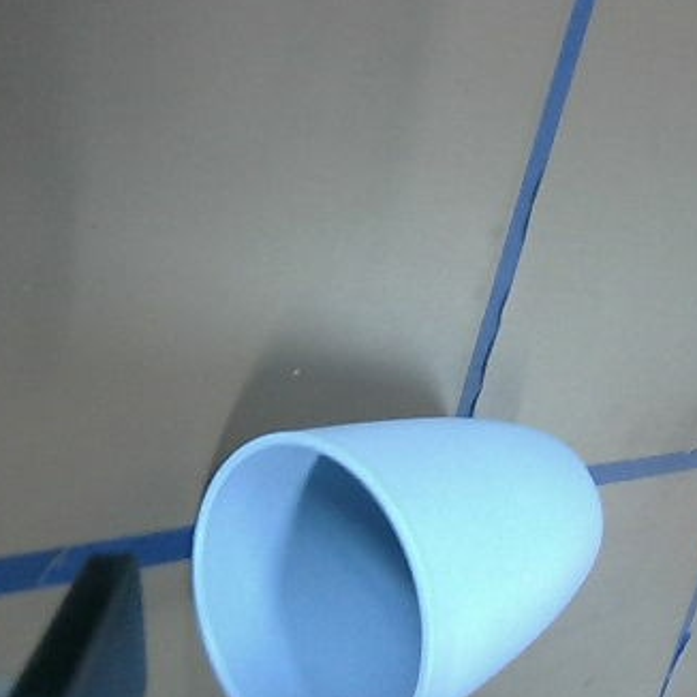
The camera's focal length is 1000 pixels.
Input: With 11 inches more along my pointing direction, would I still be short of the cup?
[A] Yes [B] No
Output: B
